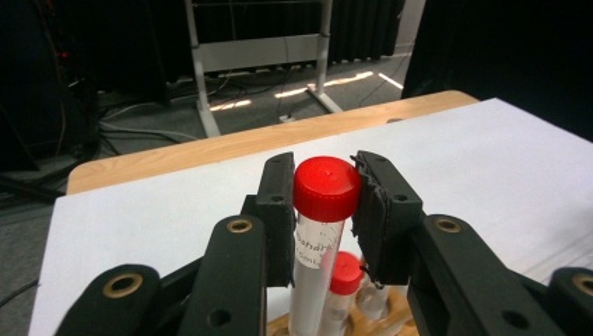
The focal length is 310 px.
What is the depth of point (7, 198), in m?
1.19
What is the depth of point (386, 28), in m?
2.46
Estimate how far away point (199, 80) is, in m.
1.64
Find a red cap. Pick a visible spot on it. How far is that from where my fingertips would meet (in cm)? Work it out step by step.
Where the fingertips would meet: pixel (322, 188), depth ≈ 11.4 cm
Red cap: pixel (347, 276), depth ≈ 15.4 cm
Forward = object depth - fingertip depth = 15.4 - 11.4 = 4.0 cm
Right of the fingertips ≈ 1.6 cm
Down from the fingertips ≈ 4.7 cm
Total distance = √(forward² + right² + down²) = √(4.0² + 1.6² + 4.7²) = 6.4 cm
